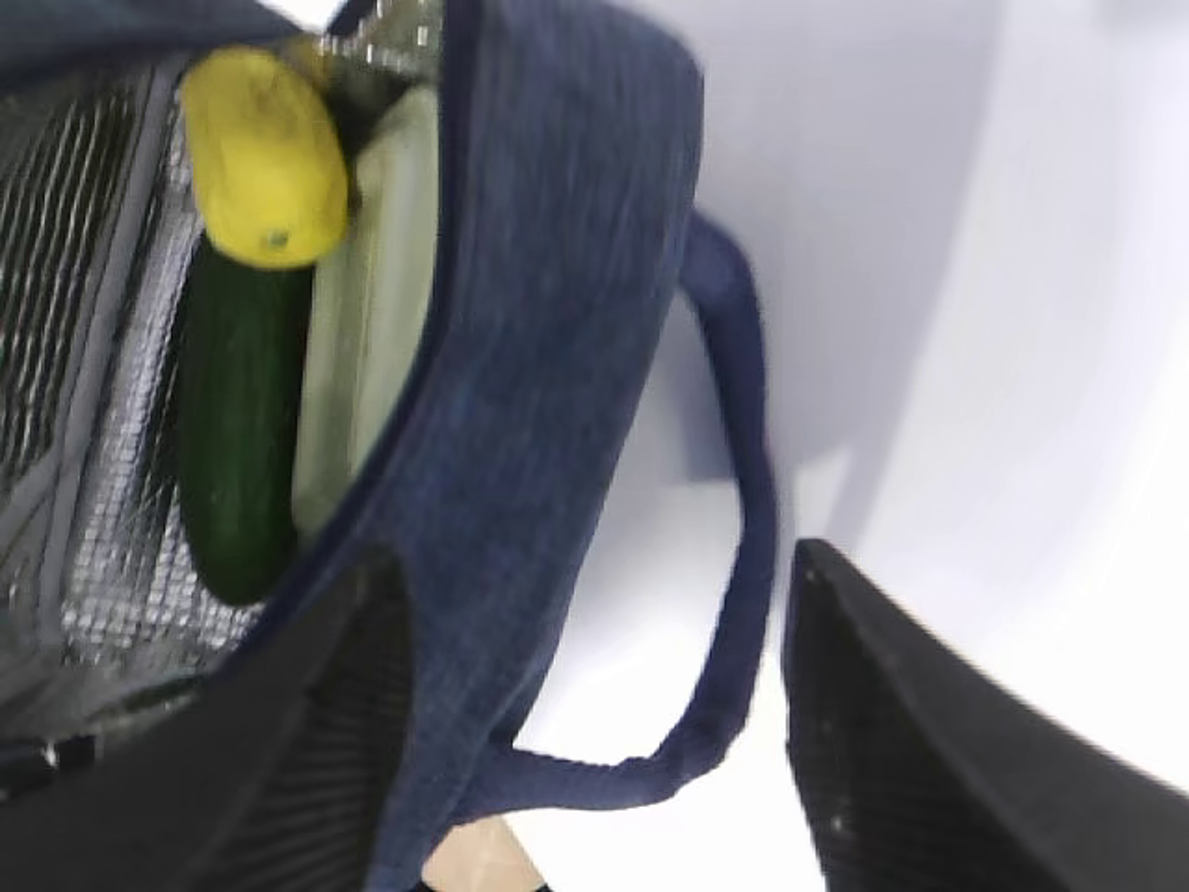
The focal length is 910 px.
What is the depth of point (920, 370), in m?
0.208
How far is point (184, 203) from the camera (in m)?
0.330
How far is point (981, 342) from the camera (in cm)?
19.7
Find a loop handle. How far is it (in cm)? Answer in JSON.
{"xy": [744, 484], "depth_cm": 24.7}
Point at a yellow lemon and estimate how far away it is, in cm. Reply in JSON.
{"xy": [272, 160], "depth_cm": 25.5}
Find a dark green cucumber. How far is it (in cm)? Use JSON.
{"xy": [238, 437], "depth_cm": 30.4}
